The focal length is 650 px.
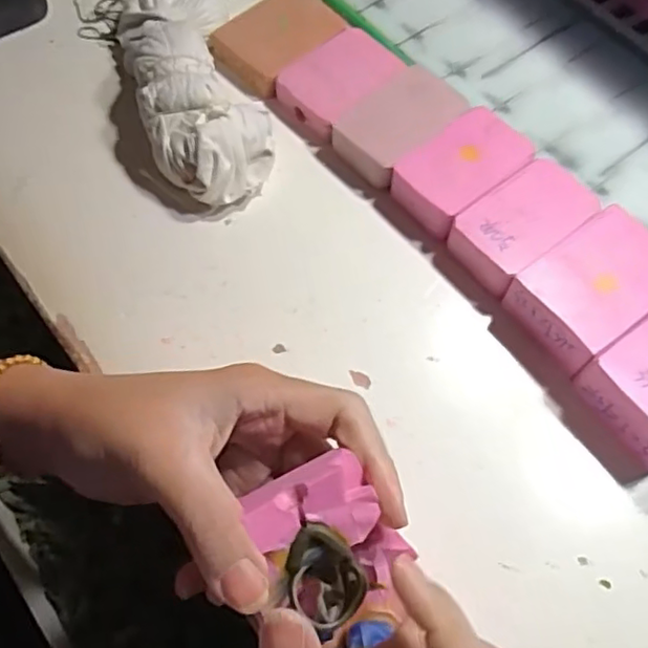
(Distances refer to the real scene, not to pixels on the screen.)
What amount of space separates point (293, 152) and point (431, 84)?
89mm

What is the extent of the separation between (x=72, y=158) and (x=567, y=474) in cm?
32.1

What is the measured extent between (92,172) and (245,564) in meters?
0.261

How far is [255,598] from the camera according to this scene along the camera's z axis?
21.2cm

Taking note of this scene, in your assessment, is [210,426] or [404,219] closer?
[210,426]

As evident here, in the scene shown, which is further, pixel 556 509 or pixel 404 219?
pixel 404 219

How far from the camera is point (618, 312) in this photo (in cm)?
30.7

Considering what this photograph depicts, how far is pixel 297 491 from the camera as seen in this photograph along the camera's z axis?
223 mm

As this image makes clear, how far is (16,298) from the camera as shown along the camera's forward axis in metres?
0.424

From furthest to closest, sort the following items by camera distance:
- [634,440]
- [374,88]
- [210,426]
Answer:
[374,88] → [634,440] → [210,426]

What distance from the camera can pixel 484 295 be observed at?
345mm

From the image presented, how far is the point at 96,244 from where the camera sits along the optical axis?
36.1cm

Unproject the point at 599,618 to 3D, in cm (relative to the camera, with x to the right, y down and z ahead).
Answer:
(11.9, 12.7, 28.3)

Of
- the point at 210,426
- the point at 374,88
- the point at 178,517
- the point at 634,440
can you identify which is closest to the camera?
the point at 178,517

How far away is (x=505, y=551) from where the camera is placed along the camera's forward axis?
293 mm

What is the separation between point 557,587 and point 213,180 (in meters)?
0.258

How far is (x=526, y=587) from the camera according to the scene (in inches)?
11.27

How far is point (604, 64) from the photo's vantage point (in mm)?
409

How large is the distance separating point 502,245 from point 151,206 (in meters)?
0.195

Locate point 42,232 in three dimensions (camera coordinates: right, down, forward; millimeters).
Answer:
(-156, -51, 362)

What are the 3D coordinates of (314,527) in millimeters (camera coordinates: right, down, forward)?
(-3, 69, 222)

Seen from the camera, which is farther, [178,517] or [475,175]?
[475,175]

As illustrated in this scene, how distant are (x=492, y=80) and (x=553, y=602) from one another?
295mm
